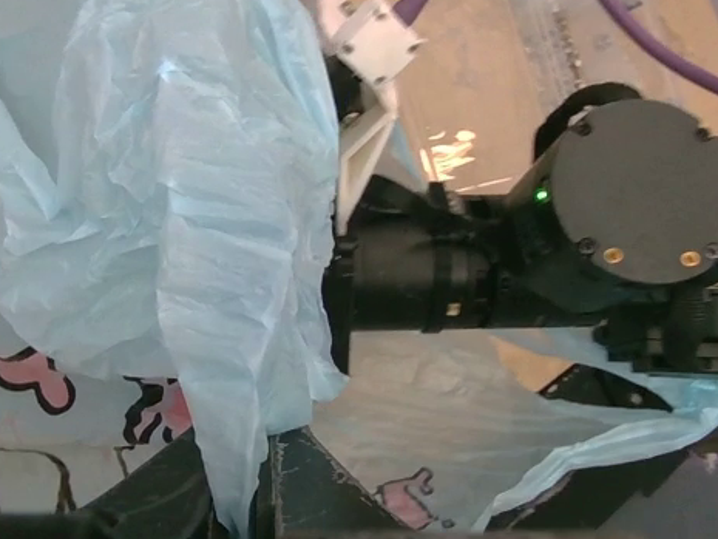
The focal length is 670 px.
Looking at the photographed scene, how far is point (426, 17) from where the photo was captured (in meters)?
0.544

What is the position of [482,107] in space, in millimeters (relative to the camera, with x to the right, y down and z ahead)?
(100, -133, 556)

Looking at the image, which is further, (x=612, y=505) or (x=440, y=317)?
(x=612, y=505)

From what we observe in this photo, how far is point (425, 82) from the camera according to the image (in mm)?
532

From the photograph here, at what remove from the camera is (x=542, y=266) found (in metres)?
0.216

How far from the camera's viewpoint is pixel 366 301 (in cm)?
25.5

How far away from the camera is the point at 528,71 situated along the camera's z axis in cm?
58.8

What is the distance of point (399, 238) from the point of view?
25.5cm

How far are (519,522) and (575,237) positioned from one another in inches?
14.24

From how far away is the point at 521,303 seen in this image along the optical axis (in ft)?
0.854

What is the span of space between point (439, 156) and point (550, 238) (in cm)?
33.3

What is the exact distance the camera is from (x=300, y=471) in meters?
0.089

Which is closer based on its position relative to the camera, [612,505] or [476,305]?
[476,305]

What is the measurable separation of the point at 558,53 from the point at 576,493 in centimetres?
37.2

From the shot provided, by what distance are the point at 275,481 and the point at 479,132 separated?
0.497m

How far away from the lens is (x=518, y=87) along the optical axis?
579 mm

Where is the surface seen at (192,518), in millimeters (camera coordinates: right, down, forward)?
(-19, 28, 72)

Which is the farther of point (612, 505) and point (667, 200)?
point (612, 505)

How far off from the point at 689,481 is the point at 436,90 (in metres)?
0.394

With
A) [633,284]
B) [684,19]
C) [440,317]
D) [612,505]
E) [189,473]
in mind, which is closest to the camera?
[189,473]

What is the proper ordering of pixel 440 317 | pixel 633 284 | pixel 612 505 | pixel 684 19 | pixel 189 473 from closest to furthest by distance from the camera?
pixel 189 473
pixel 633 284
pixel 440 317
pixel 612 505
pixel 684 19

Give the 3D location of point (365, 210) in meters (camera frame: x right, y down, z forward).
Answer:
(0.002, -0.022, 0.255)

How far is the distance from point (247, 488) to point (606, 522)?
52.0 centimetres
